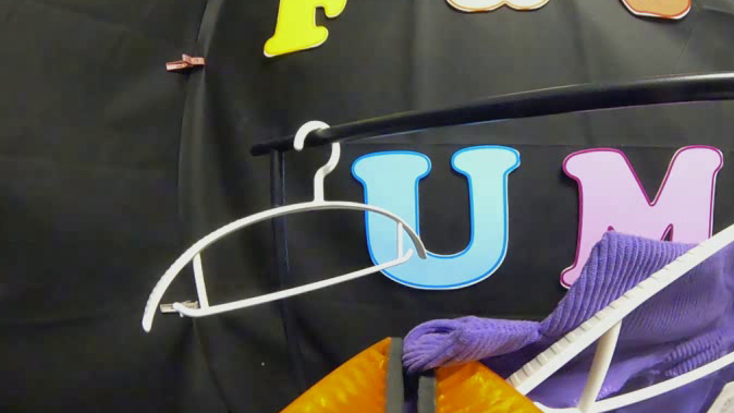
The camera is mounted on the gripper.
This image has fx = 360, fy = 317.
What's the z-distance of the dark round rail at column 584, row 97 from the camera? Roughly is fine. ~17 cm.
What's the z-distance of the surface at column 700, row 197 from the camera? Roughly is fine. ~44 cm.
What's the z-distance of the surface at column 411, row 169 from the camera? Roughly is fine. ~67 cm.
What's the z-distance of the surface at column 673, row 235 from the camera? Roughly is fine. ~47 cm.
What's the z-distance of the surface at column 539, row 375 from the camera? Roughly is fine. ~11 cm.
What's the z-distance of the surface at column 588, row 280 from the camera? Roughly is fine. ~13 cm.
